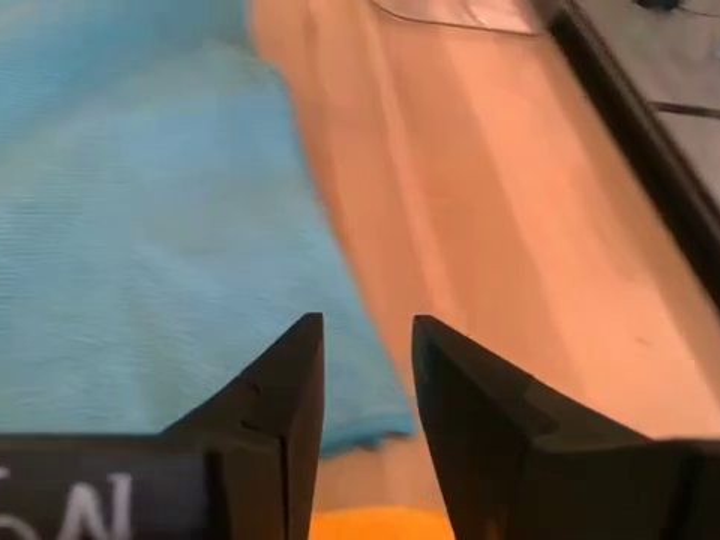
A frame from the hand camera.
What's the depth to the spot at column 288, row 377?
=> Approximately 7.6 centimeters.
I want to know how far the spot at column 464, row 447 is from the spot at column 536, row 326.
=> Approximately 15.6 centimeters.
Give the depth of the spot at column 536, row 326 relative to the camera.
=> Approximately 22.7 centimeters.
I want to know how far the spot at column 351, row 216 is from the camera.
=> Approximately 22.9 centimeters.
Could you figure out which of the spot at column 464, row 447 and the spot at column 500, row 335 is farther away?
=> The spot at column 500, row 335.
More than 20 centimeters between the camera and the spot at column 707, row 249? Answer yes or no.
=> Yes.
